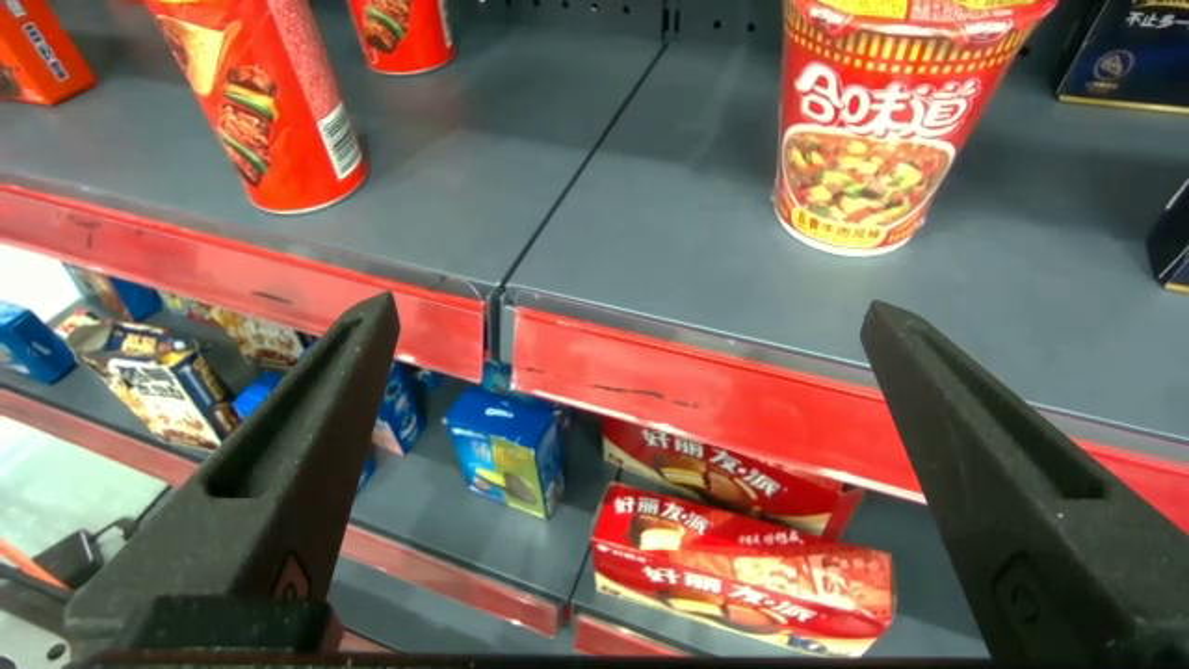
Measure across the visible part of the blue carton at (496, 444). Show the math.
True size ≈ 13.4 cm
Opposite edges: (446, 427), (564, 467)
Size in the image = √((564 - 446)² + (467 - 427)²) = 125 px
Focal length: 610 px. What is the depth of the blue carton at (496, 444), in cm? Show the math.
Distance = focal length · true size / size in the image = 610 · 13.4 / 125 = 65.4 cm
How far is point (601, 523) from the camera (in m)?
0.556
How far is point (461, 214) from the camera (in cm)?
33.0
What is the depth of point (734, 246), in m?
0.298
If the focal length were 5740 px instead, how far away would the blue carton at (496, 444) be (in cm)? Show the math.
Distance = focal length · true size / size in the image = 5740 · 13.4 / 125 = 615.3 cm
